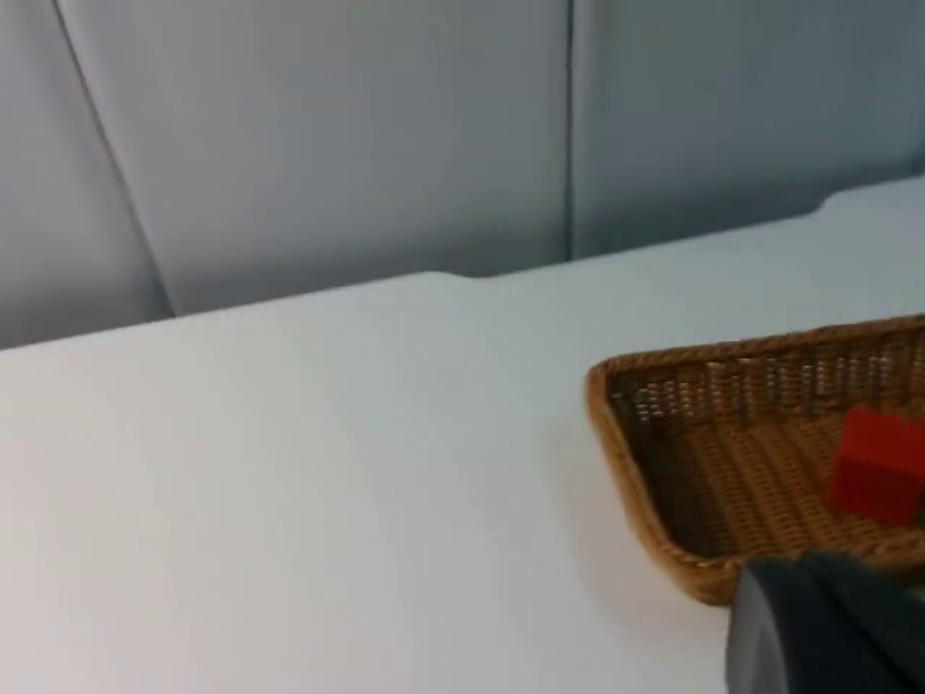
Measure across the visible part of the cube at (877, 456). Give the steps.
Physical size ≈ 7.0 cm
Edge pixels: (877, 411), (877, 521)
Apparent size = 521 − 411 = 110 px
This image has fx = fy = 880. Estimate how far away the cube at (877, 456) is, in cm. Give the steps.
Depth = focal length × physical size / apparent size = 880 × 7.0 / 110 = 56.0 cm
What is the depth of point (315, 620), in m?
0.542
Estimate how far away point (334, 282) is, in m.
0.882
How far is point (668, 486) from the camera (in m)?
0.602
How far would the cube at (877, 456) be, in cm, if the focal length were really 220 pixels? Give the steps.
Depth = focal length × physical size / apparent size = 220 × 7.0 / 110 = 14.0 cm
